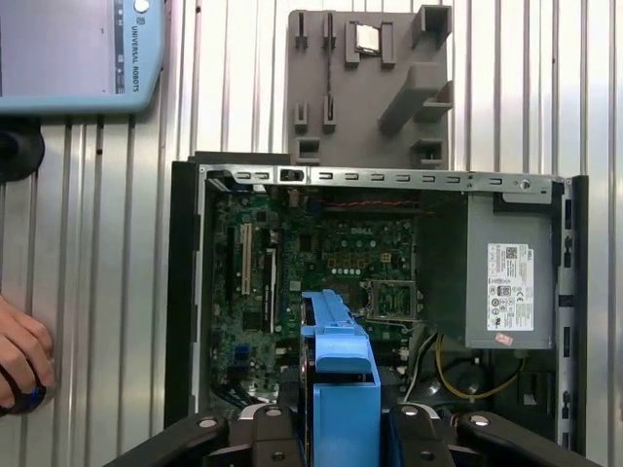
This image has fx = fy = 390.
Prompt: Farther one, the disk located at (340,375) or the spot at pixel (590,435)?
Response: spot at pixel (590,435)

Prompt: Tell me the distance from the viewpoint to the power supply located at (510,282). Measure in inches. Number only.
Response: 13.5

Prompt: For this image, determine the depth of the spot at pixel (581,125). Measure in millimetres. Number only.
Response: 516

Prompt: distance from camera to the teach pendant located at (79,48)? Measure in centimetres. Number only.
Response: 46.3

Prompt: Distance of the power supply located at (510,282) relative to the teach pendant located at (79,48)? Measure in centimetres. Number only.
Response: 54.6

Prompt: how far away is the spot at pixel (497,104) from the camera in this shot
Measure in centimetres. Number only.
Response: 51.3

